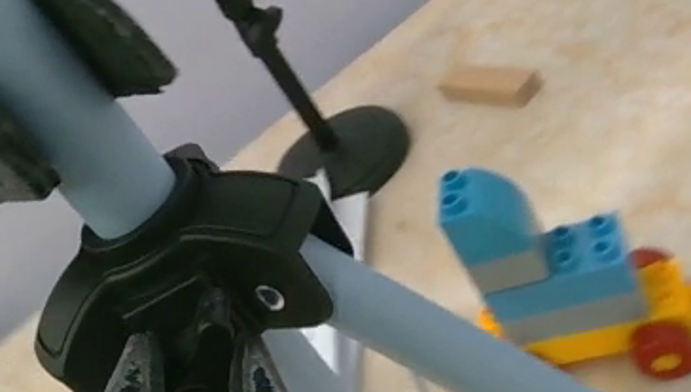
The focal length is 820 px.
Between the black collar at (192, 252) and the toy car at (561, 273), the greater distance from the camera belongs to the toy car.
Point (523, 320) lies at roughly 15.4 inches from the camera.
The 3D distance between the black collar at (192, 252) and the toy car at (561, 273) comes to 10.3 inches.
In this image, the depth of point (150, 375) is roughly 4.6 inches.
In the depth comparison of point (97, 216) and point (165, 0), the closer one is point (97, 216).
In camera coordinates, point (621, 356) has a depth of 16.0 inches.
